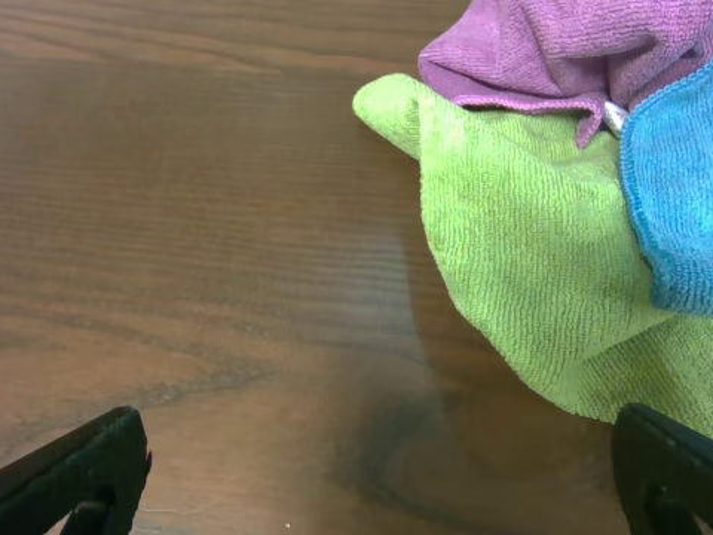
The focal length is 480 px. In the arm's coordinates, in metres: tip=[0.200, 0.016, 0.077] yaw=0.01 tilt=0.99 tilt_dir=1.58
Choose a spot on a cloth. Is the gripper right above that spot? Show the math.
Cloth: at (532, 242)
Spot straight below the gripper: (371, 497)
Offset right in the picture ≈ 0.054 m
Offset up in the picture ≈ 0.072 m
Picture right, in the arm's axes = (cos(yaw), sin(yaw)) = (cos(0.01), sin(0.01)) = (1.000, 0.010)
Picture up, in the arm's axes = (-sin(yaw), cos(yaw)) = (-0.010, 1.000)
Move = offset right × picture right + offset up × picture up = 0.054 × (1.000, 0.010) + 0.072 × (-0.010, 1.000) = (0.053, 0.073) m
New position = tip + move = (0.200, 0.016) + (0.053, 0.073) = (0.253, 0.089) m
Distance to move = √(0.053² + 0.073²) = 0.090 m
Lined up (within 0.02 m)? 0.090 ≥ 0.02, so no
